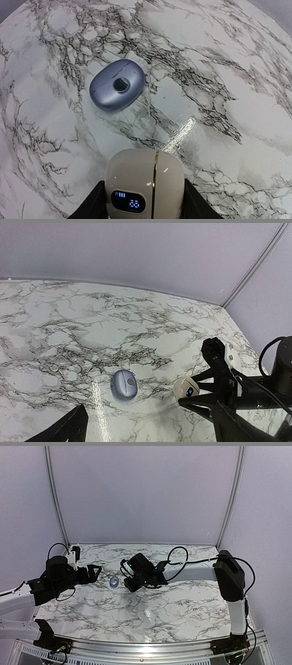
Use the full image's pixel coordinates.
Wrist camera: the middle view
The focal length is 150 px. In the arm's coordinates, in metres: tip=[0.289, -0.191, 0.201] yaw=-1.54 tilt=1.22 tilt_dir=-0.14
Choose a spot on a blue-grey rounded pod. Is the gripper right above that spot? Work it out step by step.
Blue-grey rounded pod: at (123, 385)
Spot straight below the gripper: (105, 436)
Error right in the picture ≈ 0.019 m
Error up in the picture ≈ 0.098 m
Picture right, in the arm's axes = (cos(yaw), sin(yaw)) = (cos(-1.54), sin(-1.54)) = (0.031, -1.000)
Picture up, in the arm's axes = (-sin(yaw), cos(yaw)) = (1.000, 0.031)
Move = error right × picture right + error up × picture up = 0.019 × (0.031, -1.000) + 0.098 × (1.000, 0.031) = (0.099, -0.016) m
Target = tip + move = (0.289, -0.191) + (0.099, -0.016) = (0.388, -0.207) m
Length of the move = √(0.099² + (-0.016)²) = 0.100 m
Lined up (within 0.02 m)? 0.100 ≥ 0.02, so no
